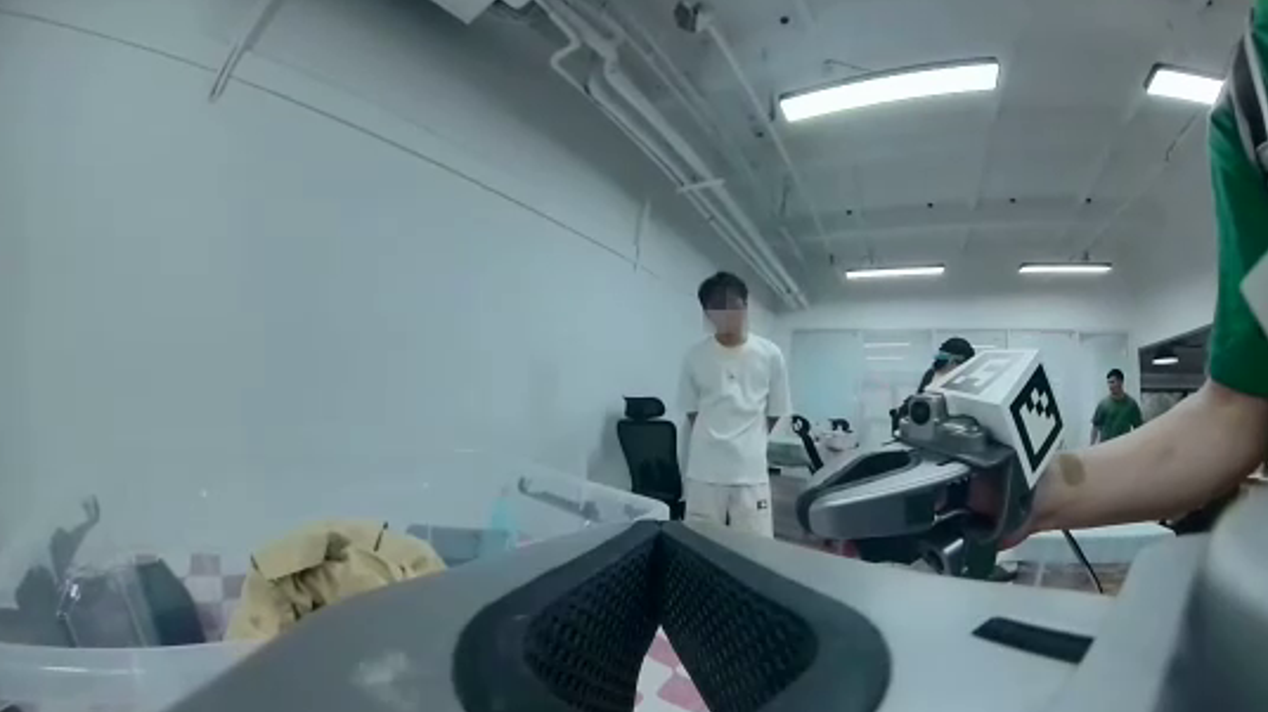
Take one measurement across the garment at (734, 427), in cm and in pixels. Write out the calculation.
Physical size ≈ 56.8 cm
Endpoints: (734, 348), (734, 483)
Size in the image = 483 − 348 = 135 px
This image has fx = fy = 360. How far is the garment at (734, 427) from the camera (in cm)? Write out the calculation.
Depth = focal length × physical size ÷ size in the image = 360 × 56.8 ÷ 135 = 151.5 cm
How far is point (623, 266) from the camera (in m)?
2.598
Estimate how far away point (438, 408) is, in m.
1.516
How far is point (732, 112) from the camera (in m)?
2.888
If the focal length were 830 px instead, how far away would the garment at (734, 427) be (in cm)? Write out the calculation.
Depth = focal length × physical size ÷ size in the image = 830 × 56.8 ÷ 135 = 349.2 cm
